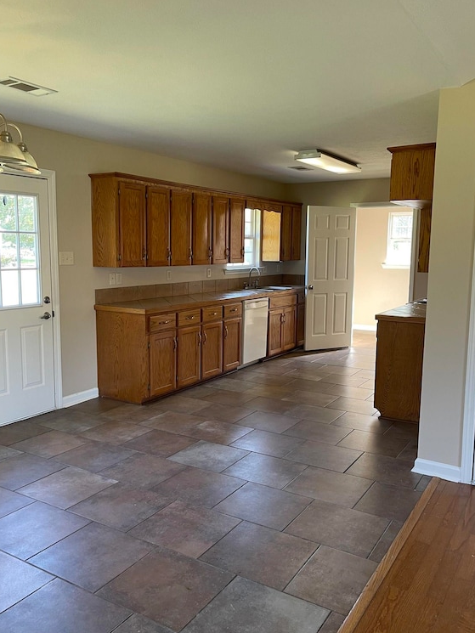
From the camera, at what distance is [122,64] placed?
2.83 m

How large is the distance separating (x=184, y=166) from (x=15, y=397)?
10.7 feet

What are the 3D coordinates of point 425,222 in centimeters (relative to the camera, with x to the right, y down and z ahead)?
(172, -86, 480)

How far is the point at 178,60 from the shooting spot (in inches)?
110

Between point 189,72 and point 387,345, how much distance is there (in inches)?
111

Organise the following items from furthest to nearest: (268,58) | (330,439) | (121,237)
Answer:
(121,237) → (330,439) → (268,58)

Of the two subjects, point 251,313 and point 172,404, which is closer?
point 172,404

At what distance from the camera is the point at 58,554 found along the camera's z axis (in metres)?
2.51

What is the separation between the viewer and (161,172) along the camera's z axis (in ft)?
19.0

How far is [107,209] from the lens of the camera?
4859 mm

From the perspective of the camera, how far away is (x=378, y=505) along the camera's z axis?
3.06m

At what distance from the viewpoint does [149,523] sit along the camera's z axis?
2.81 meters

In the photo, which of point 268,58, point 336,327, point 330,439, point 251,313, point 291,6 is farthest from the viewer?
point 336,327

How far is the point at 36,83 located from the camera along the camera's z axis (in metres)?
3.15

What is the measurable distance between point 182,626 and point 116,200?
12.2ft

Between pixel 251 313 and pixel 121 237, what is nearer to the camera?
pixel 121 237

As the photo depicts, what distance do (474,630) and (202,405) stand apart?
3162 millimetres

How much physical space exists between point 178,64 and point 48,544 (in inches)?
103

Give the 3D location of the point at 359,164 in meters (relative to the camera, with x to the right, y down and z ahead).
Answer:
(1.46, -1.81, 6.24)

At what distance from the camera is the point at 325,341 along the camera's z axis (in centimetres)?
767

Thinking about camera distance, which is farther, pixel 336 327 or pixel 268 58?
pixel 336 327

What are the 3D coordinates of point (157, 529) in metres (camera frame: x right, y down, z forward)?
(-0.42, 1.13, 2.76)

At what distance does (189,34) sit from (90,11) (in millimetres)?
466
